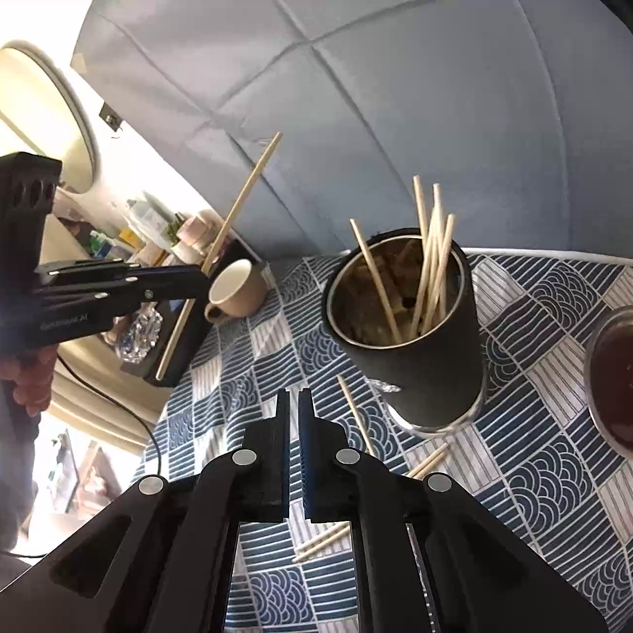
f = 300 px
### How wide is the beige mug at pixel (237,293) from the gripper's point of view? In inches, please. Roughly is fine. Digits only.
5

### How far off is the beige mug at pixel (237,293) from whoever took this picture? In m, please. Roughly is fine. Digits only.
0.50

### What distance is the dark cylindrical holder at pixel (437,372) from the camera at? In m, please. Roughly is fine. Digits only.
0.18

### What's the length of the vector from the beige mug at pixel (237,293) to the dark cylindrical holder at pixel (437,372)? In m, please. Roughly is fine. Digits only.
0.38

